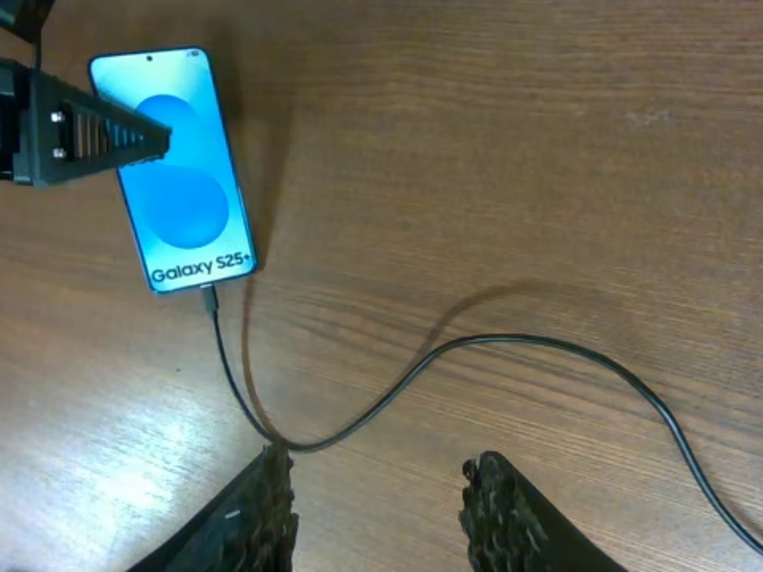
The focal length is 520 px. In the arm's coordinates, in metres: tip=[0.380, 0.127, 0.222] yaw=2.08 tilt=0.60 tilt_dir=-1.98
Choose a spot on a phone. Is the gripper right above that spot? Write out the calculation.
Phone: pixel (180, 188)
Spot straight below the gripper: (537, 357)
Offset right in the picture ~ -0.230 m
Offset up in the picture ~ 0.110 m
Picture right, in the arm's axes = (cos(yaw), sin(yaw)) = (cos(2.08), sin(2.08)) = (-0.487, 0.873)
Picture up, in the arm's axes = (-sin(yaw), cos(yaw)) = (-0.873, -0.487)
Move = offset right * picture right + offset up * picture up = -0.230 * (-0.487, 0.873) + 0.110 * (-0.873, -0.487) = (0.016, -0.254) m
Target = tip + move = (0.380, 0.127) + (0.016, -0.254) = (0.396, -0.127) m
Length of the move = sqrt(0.016**2 + (-0.254)**2) = 0.255 m
Lined up (within 0.02 m)? 0.255 >= 0.02, so no
